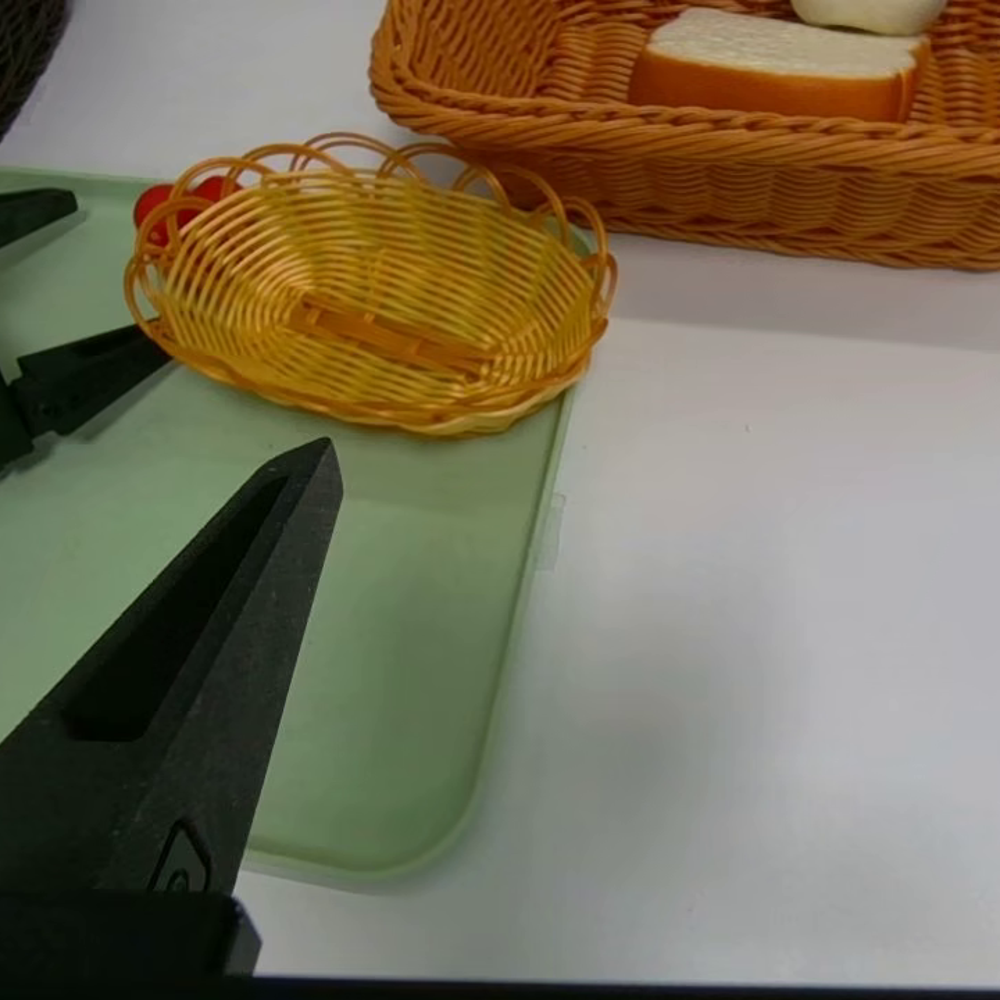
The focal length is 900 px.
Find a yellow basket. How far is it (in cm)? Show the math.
Position in the image: (359, 289)
Edge pixels: (146, 217), (599, 336)
Size in pixels = sqrt((599 - 146)^2 + (336 - 217)^2) = 468 px
Actual size: about 18.1 cm
Distance = focal length * actual size / size in pixels = 900 * 18.1 / 468 = 34.8 cm
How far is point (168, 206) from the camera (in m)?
0.345
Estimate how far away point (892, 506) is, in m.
0.328
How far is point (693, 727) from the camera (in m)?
0.295
